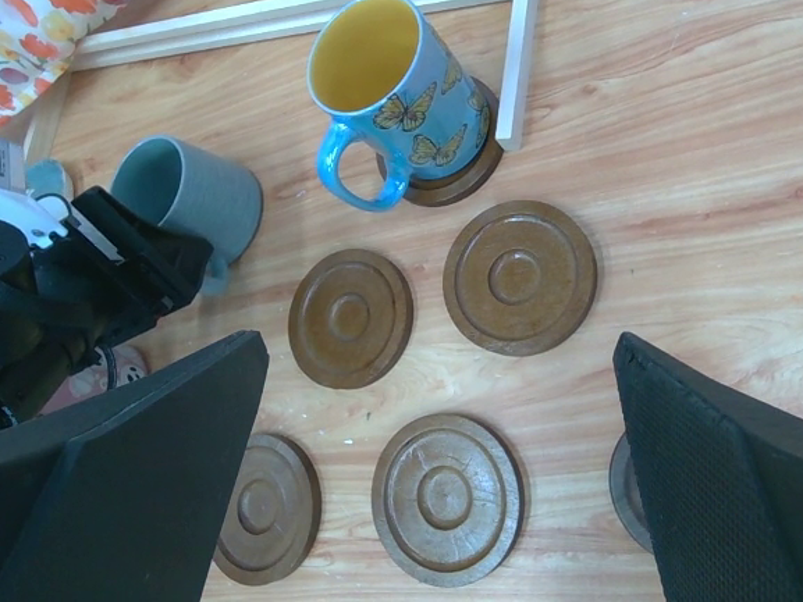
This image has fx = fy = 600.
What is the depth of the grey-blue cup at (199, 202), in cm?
49.7
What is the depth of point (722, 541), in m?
0.09
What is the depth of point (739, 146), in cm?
38.4
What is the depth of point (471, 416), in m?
0.41
